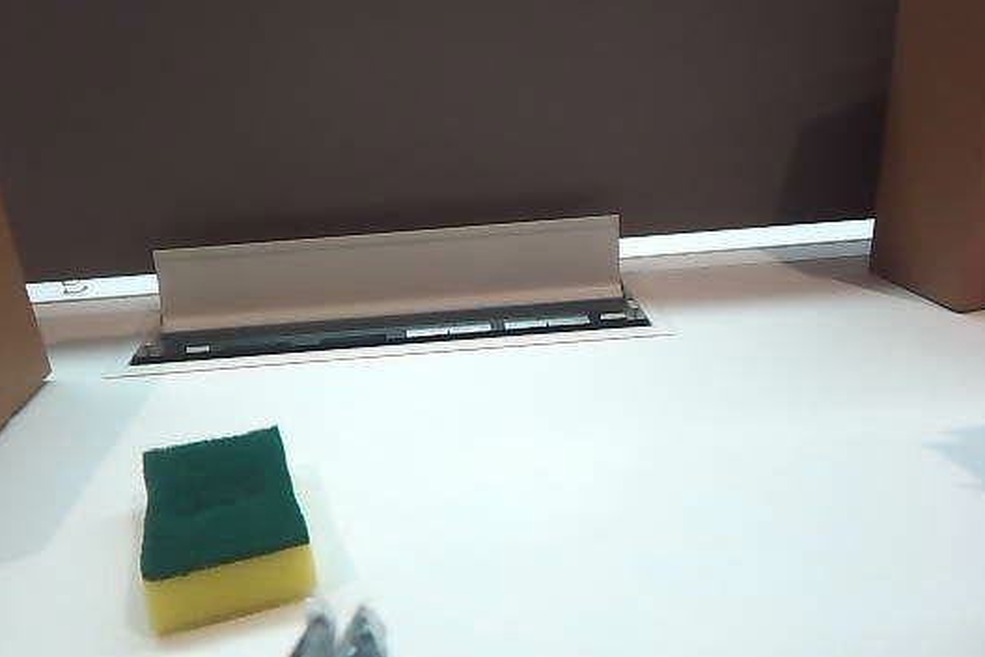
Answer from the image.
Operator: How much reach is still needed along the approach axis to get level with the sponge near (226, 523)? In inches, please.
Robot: ~8.0 inches.
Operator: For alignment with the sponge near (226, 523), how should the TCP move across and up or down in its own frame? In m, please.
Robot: 0.083 meters to the left; 0.200 meters down.
